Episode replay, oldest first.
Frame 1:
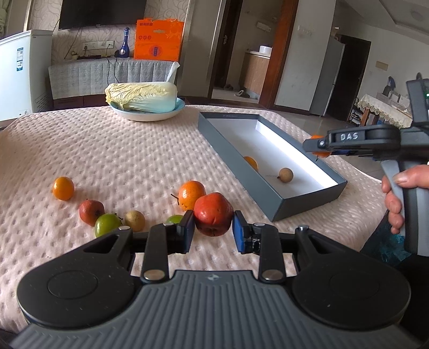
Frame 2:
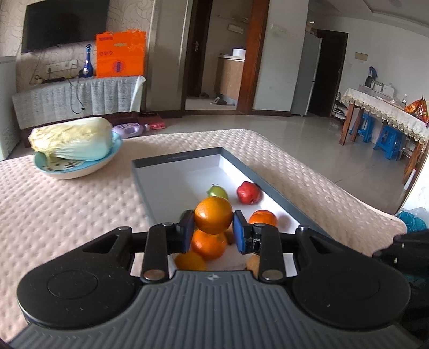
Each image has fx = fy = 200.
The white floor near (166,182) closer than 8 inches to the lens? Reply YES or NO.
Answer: NO.
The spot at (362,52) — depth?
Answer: 104.3 inches.
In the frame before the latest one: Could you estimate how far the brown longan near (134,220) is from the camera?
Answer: 7.7 inches.
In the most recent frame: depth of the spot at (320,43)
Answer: 100.4 inches.
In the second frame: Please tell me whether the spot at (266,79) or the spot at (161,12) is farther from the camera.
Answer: The spot at (266,79).
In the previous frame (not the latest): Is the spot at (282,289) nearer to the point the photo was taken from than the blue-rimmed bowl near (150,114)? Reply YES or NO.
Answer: YES.
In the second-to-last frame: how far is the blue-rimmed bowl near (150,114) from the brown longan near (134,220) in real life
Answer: 11.6 inches.
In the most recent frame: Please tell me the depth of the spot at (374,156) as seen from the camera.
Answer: 86.4 inches.
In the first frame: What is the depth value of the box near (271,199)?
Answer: 9.7 inches.
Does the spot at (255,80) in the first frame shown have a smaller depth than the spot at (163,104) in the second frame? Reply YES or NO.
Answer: NO.
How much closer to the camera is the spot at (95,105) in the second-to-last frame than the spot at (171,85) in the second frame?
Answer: 17.6 inches.
